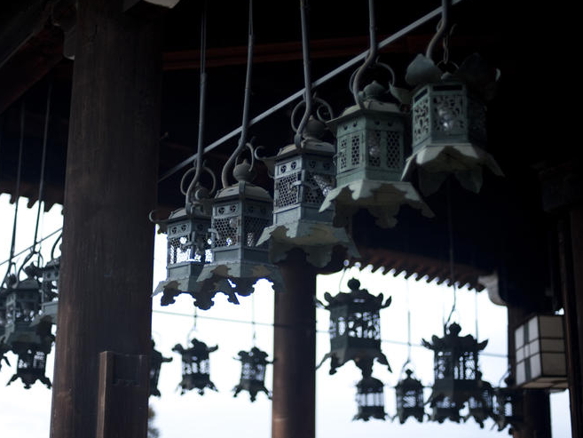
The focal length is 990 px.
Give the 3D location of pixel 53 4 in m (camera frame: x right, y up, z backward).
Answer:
(-1.26, 1.14, -5.23)

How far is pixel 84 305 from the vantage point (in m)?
4.26

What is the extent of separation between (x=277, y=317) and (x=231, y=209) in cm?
570

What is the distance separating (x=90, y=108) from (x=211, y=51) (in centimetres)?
206

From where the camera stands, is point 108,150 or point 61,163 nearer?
point 108,150

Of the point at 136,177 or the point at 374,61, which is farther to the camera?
the point at 136,177

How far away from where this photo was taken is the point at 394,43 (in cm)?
626

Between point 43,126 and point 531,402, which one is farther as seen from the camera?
point 531,402

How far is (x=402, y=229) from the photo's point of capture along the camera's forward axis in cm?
1116

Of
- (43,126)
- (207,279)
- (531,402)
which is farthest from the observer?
(531,402)

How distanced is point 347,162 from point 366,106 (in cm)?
20

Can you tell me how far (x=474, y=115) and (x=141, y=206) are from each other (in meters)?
1.92

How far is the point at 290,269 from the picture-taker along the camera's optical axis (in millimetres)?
9659

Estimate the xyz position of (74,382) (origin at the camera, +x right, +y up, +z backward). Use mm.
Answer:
(-917, -692, -4174)

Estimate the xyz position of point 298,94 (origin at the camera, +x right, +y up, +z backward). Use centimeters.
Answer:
(3, 49, -393)

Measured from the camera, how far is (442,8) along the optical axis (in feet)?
10.3

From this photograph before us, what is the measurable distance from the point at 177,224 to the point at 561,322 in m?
5.82

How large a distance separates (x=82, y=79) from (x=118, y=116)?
29cm

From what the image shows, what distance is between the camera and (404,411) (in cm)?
953

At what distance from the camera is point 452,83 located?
3026 mm

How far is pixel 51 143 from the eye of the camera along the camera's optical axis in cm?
852

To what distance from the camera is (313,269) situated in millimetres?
9712

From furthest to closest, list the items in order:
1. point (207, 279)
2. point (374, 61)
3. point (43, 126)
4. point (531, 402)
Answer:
point (531, 402), point (43, 126), point (207, 279), point (374, 61)
